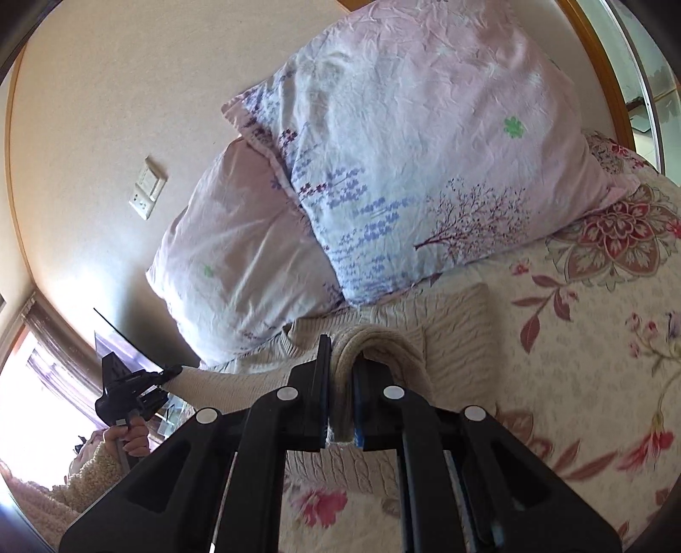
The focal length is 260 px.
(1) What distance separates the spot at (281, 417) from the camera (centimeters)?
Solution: 6.8 centimeters
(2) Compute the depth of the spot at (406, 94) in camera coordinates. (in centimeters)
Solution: 22.9 centimeters
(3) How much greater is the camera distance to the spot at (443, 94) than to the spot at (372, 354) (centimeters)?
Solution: 10.0 centimeters
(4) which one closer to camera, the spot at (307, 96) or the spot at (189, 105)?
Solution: The spot at (307, 96)
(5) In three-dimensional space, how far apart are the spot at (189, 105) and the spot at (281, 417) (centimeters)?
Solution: 56.0 centimeters
